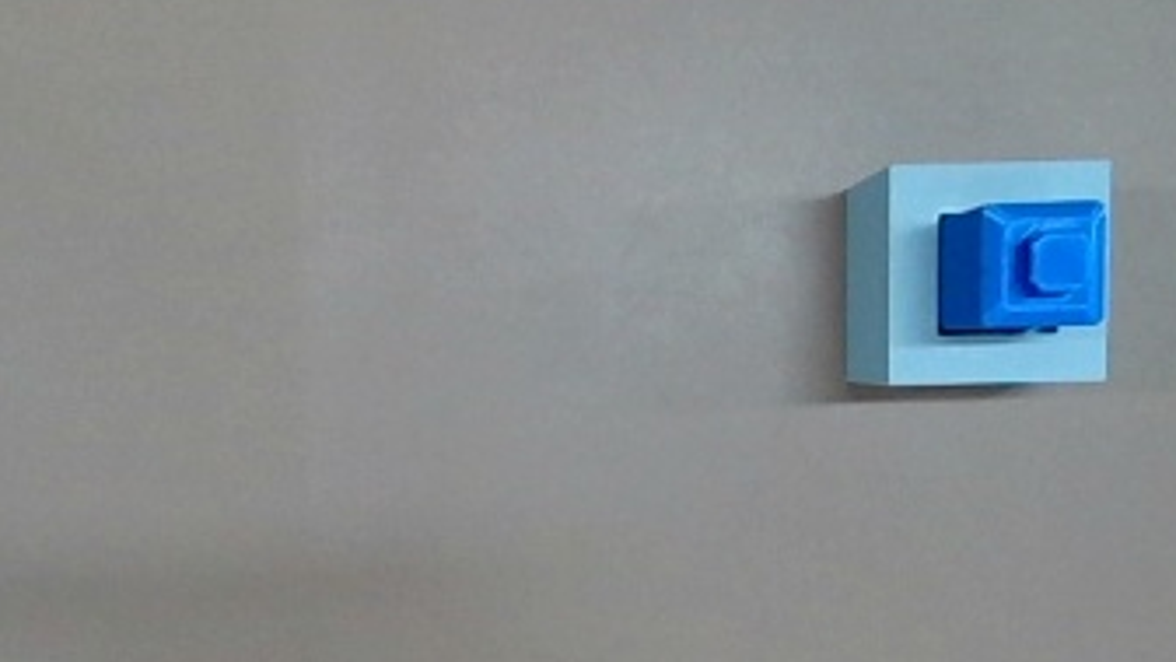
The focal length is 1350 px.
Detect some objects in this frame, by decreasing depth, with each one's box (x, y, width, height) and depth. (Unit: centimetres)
light blue square block: [847, 161, 266, 224], 56.3 cm
blue plastic block: [938, 200, 168, 133], 50.7 cm

